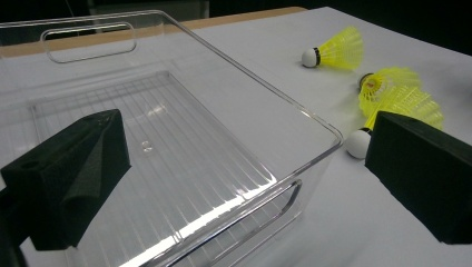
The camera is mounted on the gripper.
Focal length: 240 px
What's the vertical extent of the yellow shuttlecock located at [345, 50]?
Approximately 55 millimeters.
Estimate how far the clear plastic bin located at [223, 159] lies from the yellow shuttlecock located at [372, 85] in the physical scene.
Approximately 200 millimeters.
